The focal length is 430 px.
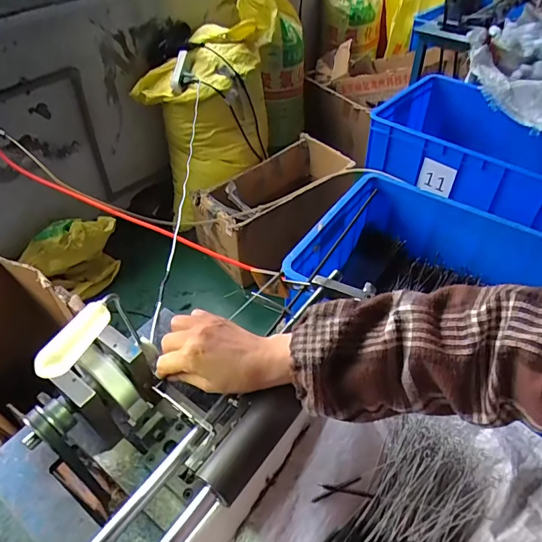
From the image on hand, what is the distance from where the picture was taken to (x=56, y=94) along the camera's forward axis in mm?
1301

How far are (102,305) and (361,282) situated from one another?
768 millimetres

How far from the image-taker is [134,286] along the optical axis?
1528mm

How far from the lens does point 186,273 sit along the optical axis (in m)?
1.491

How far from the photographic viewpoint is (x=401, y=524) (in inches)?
17.68

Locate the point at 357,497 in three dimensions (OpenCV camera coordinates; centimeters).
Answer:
(9.4, 24.4, 46.3)

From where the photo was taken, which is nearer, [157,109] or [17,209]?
[17,209]

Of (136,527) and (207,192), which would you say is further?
(207,192)

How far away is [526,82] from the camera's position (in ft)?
4.204

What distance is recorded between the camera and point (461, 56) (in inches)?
55.50

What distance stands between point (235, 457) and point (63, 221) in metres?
1.177

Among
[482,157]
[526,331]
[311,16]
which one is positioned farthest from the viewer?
[311,16]

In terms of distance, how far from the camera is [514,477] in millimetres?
488

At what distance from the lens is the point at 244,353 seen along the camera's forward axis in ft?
1.449

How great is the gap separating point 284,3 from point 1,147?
3.469 feet

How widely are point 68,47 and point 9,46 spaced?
16.3cm

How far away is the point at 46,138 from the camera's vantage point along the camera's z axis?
135.0 centimetres

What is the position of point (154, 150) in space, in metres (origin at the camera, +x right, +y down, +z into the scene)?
(-0.438, -0.453, 1.623)

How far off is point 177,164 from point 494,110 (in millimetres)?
1082

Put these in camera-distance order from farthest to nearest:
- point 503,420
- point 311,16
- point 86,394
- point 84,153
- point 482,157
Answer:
point 311,16
point 84,153
point 482,157
point 86,394
point 503,420

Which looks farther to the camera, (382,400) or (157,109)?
(157,109)

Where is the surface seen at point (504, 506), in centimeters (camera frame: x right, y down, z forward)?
(25.5, 25.7, 46.7)

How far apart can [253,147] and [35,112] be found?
27.76 inches
